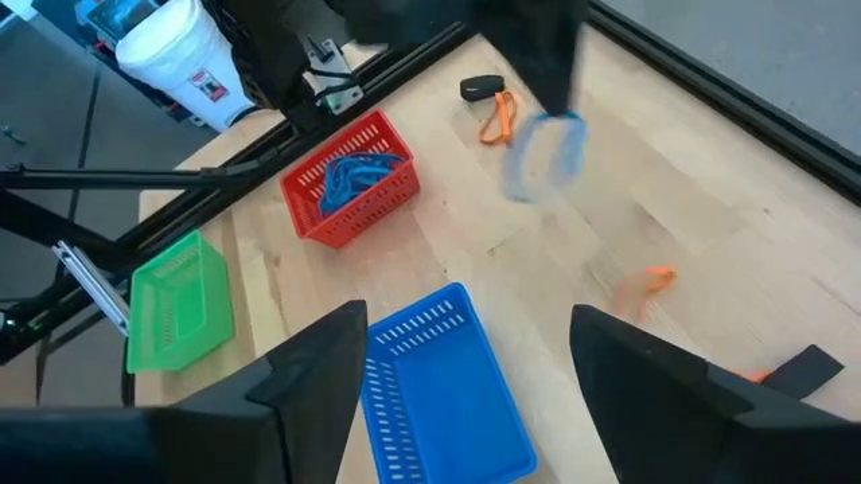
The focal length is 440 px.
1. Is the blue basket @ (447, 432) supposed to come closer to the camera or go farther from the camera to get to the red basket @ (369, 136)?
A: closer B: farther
B
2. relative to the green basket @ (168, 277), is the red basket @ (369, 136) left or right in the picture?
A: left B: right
B
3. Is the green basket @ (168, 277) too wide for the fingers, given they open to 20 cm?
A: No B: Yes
A
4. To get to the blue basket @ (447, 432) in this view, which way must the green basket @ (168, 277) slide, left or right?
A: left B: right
B
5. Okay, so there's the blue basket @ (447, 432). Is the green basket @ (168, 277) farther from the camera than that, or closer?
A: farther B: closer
A
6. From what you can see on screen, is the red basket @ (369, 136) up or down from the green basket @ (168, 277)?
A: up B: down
A
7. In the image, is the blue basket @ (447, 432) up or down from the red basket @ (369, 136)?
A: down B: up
A
